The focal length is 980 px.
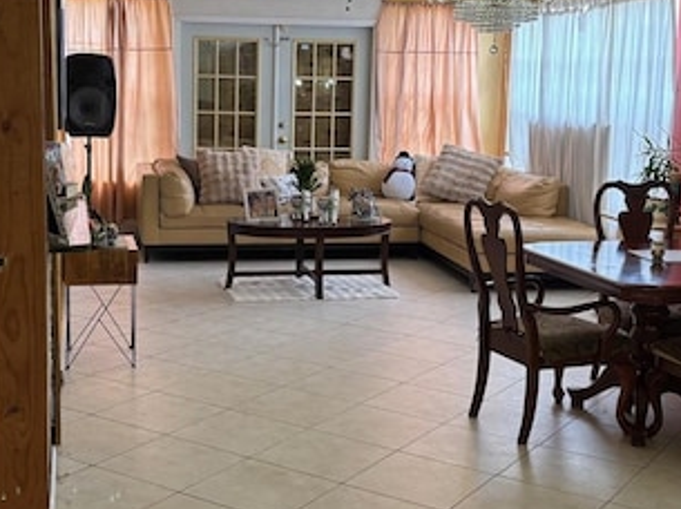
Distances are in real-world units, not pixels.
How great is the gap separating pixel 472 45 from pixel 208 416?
585 cm

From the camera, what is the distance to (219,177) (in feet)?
25.6

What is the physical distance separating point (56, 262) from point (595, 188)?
457cm

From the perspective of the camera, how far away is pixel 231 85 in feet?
28.5

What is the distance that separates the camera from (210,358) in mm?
4979

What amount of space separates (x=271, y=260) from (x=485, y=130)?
2752 mm

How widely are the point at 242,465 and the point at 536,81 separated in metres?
5.47

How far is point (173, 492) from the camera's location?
3339 mm

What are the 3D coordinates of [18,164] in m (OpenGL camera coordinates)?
(-0.73, 0.20, -2.16)

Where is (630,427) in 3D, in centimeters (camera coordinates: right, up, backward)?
(115, -69, -400)

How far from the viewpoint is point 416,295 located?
6679 mm

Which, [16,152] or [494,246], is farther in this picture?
[494,246]

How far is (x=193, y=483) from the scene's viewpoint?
3419mm

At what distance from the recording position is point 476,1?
4.93 metres

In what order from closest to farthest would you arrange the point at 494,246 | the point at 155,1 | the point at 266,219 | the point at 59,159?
the point at 59,159 < the point at 494,246 < the point at 266,219 < the point at 155,1

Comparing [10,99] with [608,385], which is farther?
[608,385]

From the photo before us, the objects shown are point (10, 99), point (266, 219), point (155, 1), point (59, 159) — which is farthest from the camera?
point (155, 1)

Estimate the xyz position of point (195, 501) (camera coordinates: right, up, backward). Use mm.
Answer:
(-490, -826, -3281)

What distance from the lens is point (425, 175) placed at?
8.57 metres

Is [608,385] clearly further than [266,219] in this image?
No

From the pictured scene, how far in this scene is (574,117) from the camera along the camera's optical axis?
7.58 metres

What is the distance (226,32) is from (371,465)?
5739 mm

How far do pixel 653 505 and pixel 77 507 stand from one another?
1932mm
